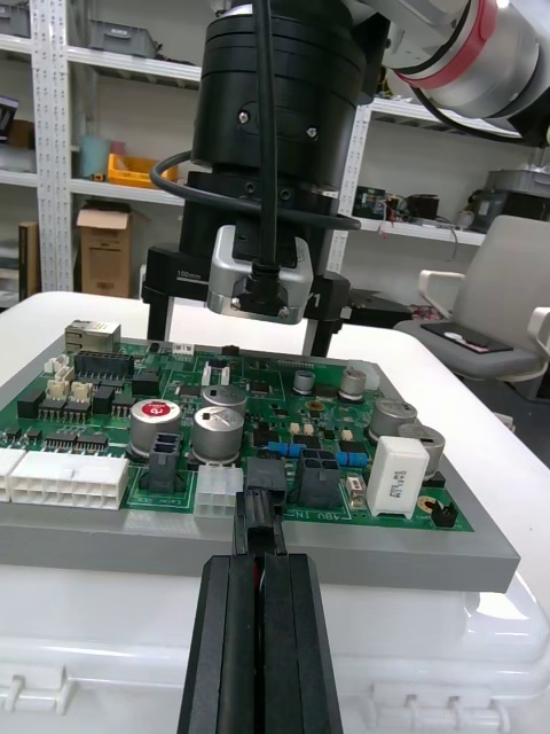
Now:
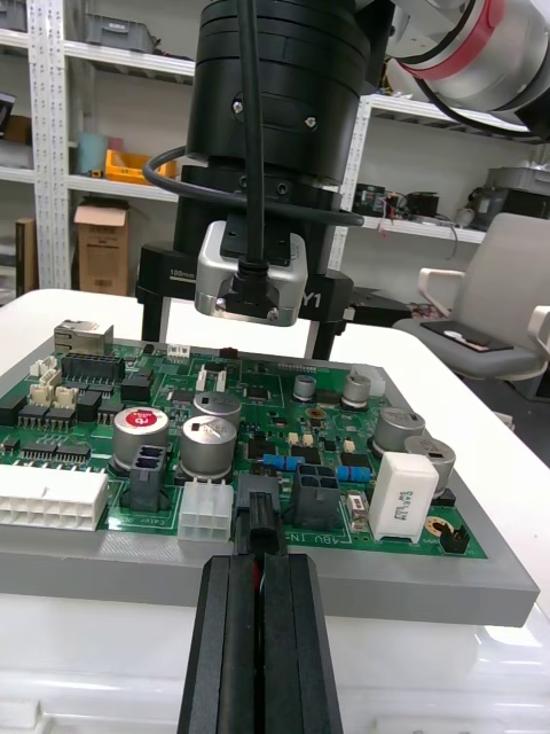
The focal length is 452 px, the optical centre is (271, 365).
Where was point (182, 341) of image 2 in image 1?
[187, 340]
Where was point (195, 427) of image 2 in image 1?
[206, 416]
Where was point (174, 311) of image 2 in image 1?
[177, 311]
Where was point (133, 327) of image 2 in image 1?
[139, 327]
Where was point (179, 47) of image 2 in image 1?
[180, 52]
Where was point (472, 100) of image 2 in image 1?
[466, 108]
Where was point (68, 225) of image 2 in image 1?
[70, 228]
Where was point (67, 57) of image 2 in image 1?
[69, 63]
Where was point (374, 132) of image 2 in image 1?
[374, 135]
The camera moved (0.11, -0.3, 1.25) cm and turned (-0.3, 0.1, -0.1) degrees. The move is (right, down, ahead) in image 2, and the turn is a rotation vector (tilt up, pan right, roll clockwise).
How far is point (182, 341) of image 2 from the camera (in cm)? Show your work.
In image 1: (187, 340)
Lens distortion: small
With the camera's turn undone = (187, 340) rotated by (0.3, -0.1, 0.1) degrees = (186, 337)
Shift in x = 186 - 182 = 4 px, too small to triangulate
Depth ≈ 67.8 cm
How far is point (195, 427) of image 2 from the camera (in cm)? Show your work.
In image 1: (206, 416)
Lens distortion: small
With the camera's turn undone = (206, 416) rotated by (0.3, -0.1, 0.1) degrees = (205, 414)
Shift in y = 414 - 427 = -13 px
Pixels from centre = 414 - 365 = 49 px
Depth = (focal length × move down - pixels from centre × move ahead) / shift = (452 × (-0.3) - 49 × 1.25) / (-13) = (-135.6 - 61.25) / (-13) = -196.85 / (-13) = 15.1 cm
